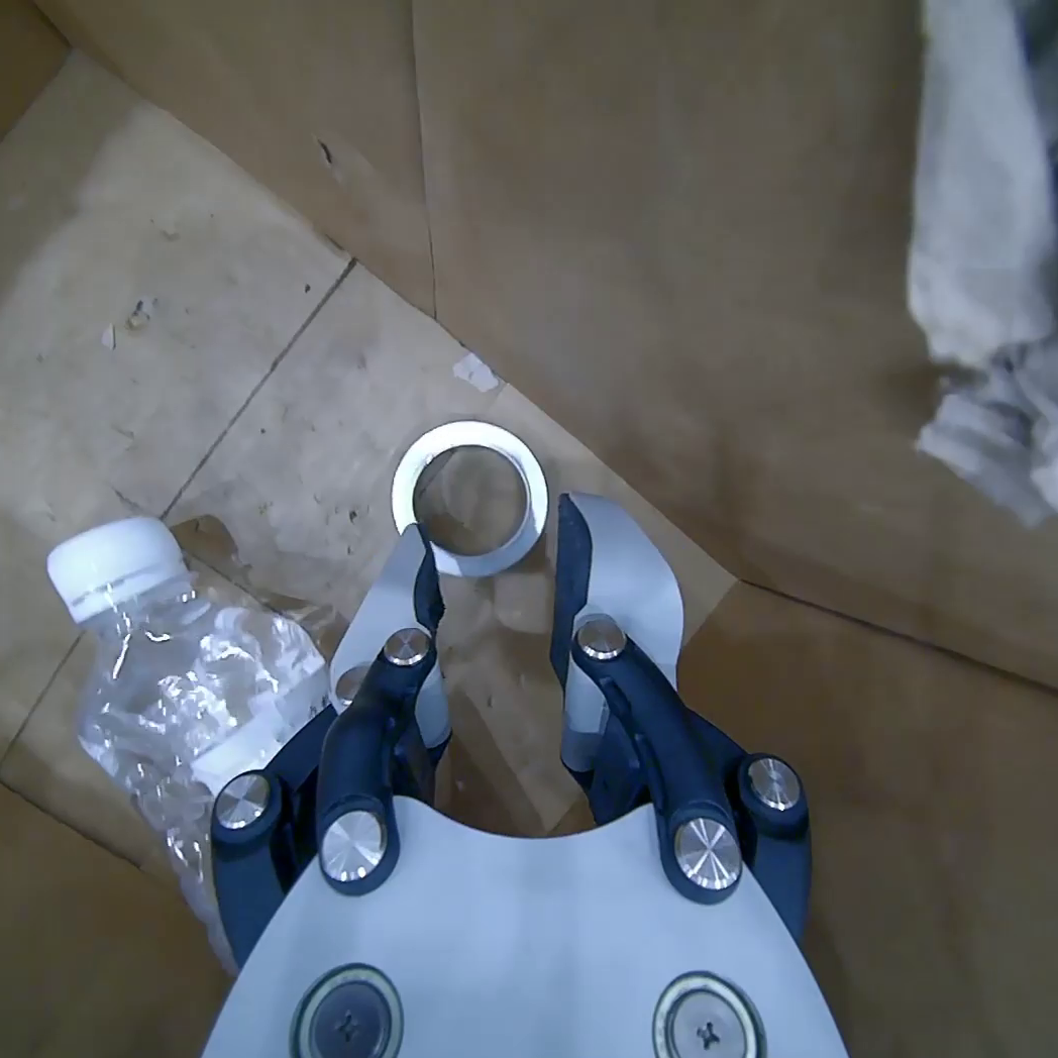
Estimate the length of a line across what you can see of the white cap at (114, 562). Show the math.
Actual size ≈ 2.0 cm
Opposite edges: (99, 527), (130, 597)
Apparent size = √((130 - 99)² + (597 - 527)²) = 77 px
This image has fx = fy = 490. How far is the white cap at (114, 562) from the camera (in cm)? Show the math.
Depth = focal length · actual size / apparent size = 490 · 2.0 / 77 = 12.7 cm
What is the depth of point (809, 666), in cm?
14.2
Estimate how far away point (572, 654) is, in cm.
8.2
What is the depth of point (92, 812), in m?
0.162
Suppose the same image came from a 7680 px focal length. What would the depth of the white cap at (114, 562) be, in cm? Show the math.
Depth = focal length · actual size / apparent size = 7680 · 2.0 / 77 = 199.5 cm
